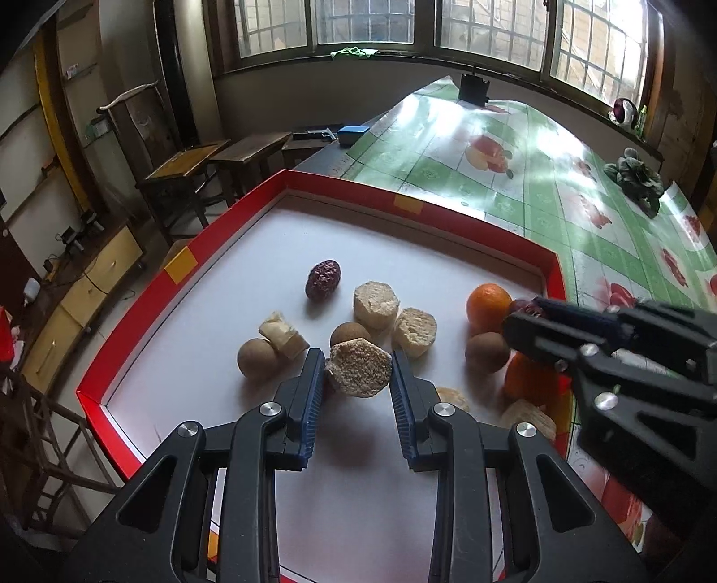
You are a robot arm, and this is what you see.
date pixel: (324, 279)
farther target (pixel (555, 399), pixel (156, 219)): Pixel (156, 219)
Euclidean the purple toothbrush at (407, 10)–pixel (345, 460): Can't see any purple toothbrush
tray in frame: Yes
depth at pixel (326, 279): 16.9 cm
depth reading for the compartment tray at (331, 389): Can't see any compartment tray
